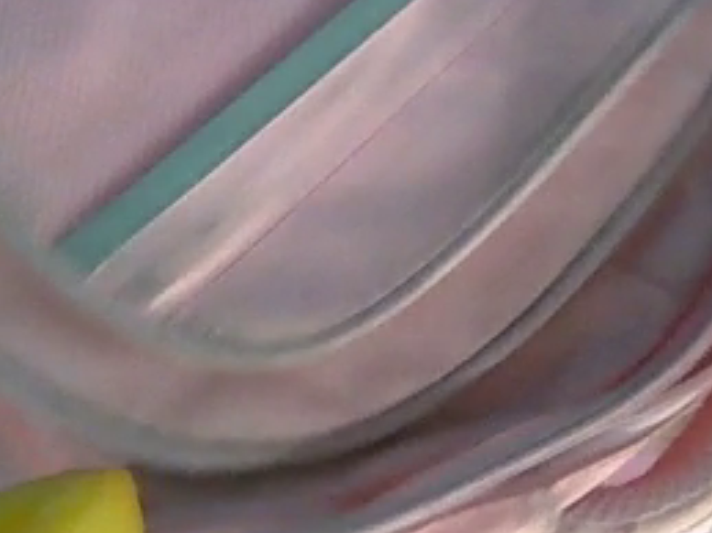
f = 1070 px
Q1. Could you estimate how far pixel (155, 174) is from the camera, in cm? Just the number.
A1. 23.5

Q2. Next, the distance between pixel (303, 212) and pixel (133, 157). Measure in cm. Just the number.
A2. 3.9

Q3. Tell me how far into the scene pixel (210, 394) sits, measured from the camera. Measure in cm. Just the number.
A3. 25.3

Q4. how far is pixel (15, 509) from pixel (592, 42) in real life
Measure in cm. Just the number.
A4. 21.0

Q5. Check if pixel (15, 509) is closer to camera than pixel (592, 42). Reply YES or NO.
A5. YES

